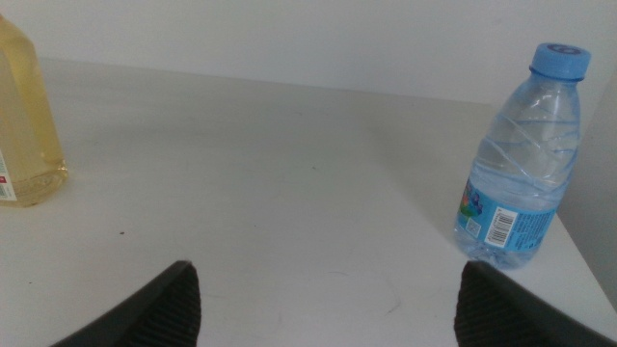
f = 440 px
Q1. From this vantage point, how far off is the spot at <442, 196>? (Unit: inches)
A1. approx. 16.5 in

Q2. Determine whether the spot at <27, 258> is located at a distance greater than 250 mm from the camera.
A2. yes

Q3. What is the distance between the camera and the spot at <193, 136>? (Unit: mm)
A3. approx. 474 mm

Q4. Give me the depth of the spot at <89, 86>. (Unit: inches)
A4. approx. 21.9 in

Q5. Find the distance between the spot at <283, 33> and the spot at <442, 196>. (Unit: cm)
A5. approx. 31.1 cm

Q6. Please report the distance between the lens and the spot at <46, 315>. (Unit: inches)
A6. approx. 10.8 in

